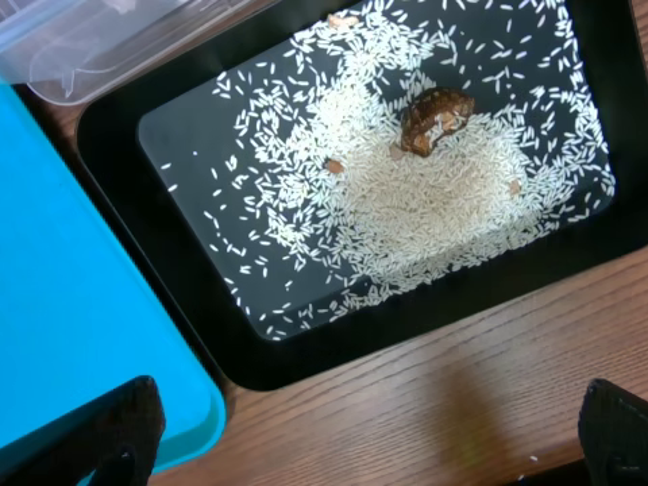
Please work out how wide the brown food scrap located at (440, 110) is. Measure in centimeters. About 2.6 centimeters across.
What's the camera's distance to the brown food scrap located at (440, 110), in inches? Looks like 9.0 inches.
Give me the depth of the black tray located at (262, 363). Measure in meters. Around 0.287 meters.
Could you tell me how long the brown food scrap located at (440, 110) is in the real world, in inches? About 1.7 inches.
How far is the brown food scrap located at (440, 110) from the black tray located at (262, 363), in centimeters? I get 19.3 centimeters.
